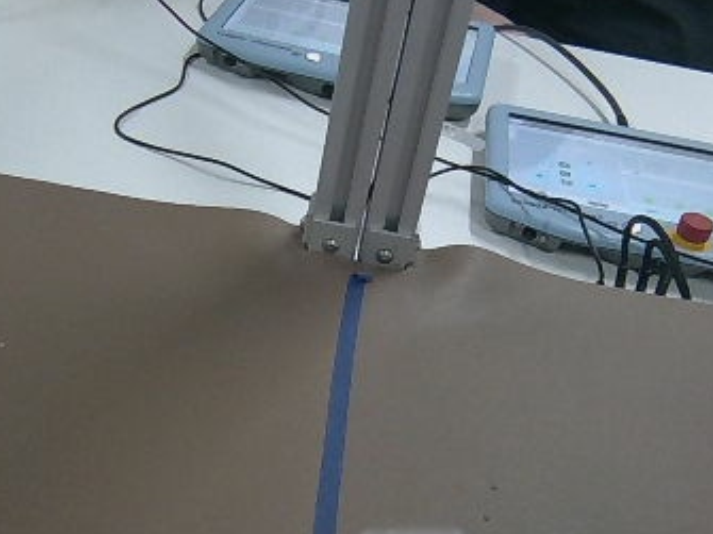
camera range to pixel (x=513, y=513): 46 cm
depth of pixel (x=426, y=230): 85 cm
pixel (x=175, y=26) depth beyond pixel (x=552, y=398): 58 cm
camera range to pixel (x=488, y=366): 54 cm
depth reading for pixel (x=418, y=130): 55 cm
